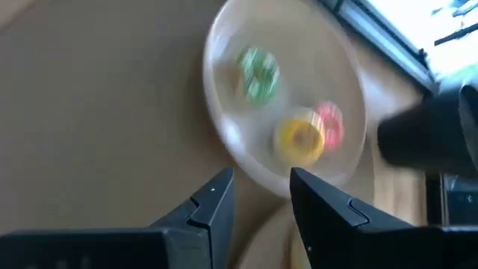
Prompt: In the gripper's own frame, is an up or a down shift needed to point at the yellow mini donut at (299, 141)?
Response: down

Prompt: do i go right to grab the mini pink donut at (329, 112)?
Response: Yes

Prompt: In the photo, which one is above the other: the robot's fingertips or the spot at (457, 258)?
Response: The robot's fingertips

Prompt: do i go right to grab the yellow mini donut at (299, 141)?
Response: Yes

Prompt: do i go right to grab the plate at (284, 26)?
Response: Yes

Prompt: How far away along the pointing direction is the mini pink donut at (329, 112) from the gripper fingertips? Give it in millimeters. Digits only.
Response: 167

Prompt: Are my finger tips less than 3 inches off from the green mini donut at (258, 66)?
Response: No

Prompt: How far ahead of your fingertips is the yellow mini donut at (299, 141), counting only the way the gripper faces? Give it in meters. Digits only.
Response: 0.111

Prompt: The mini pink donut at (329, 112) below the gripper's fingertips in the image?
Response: No

